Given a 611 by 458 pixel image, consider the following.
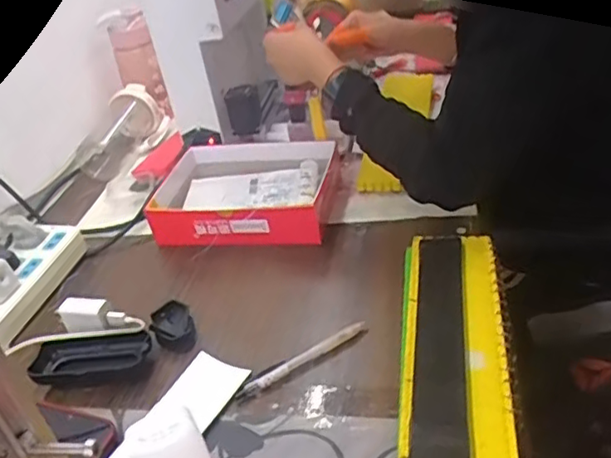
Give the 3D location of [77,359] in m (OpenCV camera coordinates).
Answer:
(-0.219, 0.125, 0.580)

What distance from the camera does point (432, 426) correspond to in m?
0.431

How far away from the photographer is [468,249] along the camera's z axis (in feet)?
1.963

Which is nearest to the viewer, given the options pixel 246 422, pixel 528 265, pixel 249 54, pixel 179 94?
pixel 246 422

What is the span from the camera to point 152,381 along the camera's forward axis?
0.560 m

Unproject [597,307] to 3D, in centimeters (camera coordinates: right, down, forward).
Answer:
(33.3, 8.9, 68.9)

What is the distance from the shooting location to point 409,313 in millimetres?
547

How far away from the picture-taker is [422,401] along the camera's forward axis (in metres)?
0.445

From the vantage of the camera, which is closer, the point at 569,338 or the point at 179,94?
the point at 569,338

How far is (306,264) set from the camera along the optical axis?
65.4cm

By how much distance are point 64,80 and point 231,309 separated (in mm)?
622

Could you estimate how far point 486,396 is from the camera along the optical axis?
0.450 meters

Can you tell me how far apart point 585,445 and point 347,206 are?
0.430m

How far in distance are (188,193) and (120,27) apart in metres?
0.385

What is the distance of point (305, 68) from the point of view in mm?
733

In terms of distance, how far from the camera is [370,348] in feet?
1.812

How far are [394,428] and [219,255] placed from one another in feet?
0.999

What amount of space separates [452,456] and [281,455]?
0.132m

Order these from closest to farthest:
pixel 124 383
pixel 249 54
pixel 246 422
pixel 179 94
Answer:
pixel 246 422, pixel 124 383, pixel 179 94, pixel 249 54

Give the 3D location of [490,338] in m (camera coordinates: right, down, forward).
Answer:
(0.151, 0.090, 0.495)

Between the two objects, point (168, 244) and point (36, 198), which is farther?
point (36, 198)

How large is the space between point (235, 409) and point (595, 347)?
0.436 meters

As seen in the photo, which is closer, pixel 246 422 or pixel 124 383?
pixel 246 422
